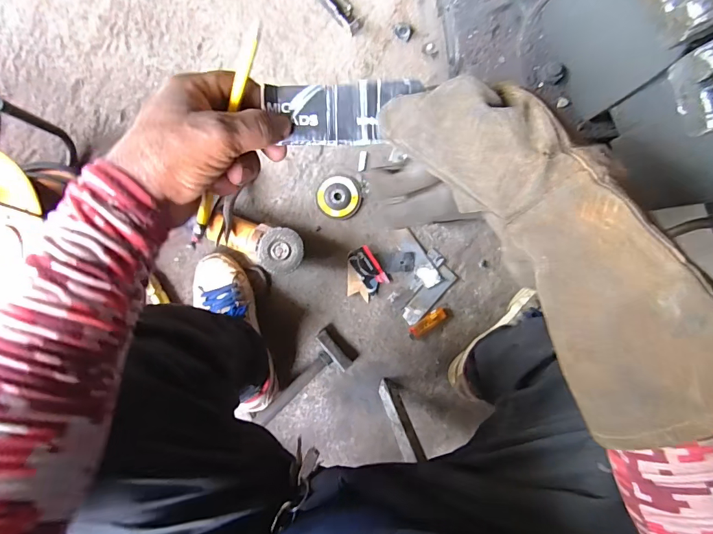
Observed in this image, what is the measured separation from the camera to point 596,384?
0.223 metres

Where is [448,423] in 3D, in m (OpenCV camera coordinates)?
(0.175, 0.296, 0.770)

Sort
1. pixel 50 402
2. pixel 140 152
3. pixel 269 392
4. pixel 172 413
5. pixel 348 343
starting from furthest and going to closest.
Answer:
1. pixel 348 343
2. pixel 269 392
3. pixel 172 413
4. pixel 140 152
5. pixel 50 402

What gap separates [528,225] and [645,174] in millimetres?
227

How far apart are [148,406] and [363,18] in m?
0.760

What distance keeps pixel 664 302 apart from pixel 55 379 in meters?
0.297

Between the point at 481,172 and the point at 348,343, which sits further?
the point at 348,343

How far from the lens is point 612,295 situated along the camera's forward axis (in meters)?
0.204

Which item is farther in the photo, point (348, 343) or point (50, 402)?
point (348, 343)

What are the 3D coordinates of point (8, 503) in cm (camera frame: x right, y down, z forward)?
(-16.2, 11.0, 18.9)

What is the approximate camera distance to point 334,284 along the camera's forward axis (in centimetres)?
76.9

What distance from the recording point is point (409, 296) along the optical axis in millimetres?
765

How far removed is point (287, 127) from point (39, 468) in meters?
0.242

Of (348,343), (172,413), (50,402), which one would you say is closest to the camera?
(50,402)

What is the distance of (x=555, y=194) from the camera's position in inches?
8.10

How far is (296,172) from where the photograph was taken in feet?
2.555

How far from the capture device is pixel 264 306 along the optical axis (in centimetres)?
76.9

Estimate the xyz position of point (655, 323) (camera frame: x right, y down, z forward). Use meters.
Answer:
(0.141, 0.027, 0.192)

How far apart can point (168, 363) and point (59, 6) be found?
0.859 metres

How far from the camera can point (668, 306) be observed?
186 mm

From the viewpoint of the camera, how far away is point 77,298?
8.47 inches

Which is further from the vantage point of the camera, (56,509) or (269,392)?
(269,392)

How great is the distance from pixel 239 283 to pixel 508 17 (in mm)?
562
